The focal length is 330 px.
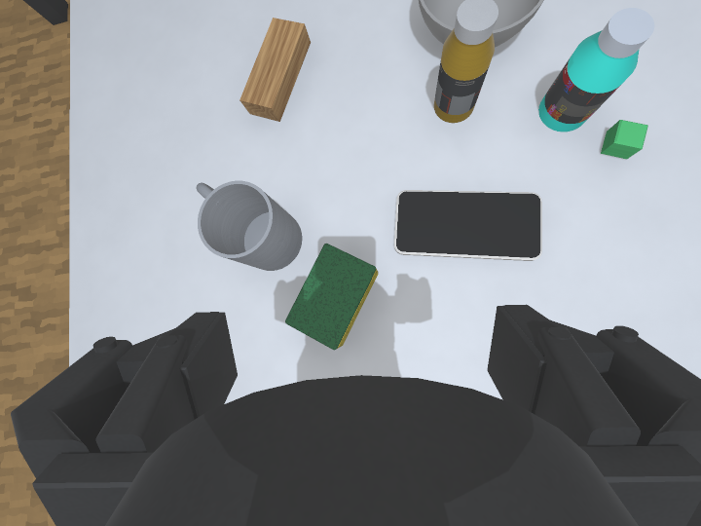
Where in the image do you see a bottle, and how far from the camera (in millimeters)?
[465,60], 274 millimeters

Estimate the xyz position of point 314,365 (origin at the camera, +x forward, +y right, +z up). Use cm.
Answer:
(34.2, -3.6, -10.5)

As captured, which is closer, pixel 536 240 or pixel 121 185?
pixel 536 240

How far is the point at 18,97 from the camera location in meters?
1.601

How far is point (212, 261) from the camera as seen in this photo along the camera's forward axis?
37.6cm

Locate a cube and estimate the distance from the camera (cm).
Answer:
[624, 139], 30.7 cm

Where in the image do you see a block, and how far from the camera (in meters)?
(276, 69), 0.369 meters

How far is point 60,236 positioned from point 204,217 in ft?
5.306

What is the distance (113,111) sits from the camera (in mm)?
427

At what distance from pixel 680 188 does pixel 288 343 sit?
0.409 m

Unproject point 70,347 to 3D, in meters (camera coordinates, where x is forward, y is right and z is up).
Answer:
(0.387, -0.325, -0.098)

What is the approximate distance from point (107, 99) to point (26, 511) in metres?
1.728

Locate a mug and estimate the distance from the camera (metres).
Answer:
[244,225], 0.364 metres

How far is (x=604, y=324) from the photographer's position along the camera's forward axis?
308 millimetres

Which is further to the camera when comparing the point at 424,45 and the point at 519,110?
the point at 424,45

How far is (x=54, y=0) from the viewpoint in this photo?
1563 mm

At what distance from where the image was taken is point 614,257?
31.5cm

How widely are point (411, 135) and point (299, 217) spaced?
0.151 meters

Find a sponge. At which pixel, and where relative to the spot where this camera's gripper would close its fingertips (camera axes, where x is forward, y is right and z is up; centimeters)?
(332,296), offset (21.0, -2.0, -0.7)

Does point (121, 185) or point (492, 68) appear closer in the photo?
point (492, 68)

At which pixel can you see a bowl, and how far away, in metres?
[505, 17], 0.360 metres

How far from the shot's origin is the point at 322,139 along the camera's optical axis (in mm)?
378

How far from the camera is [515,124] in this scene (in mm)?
348
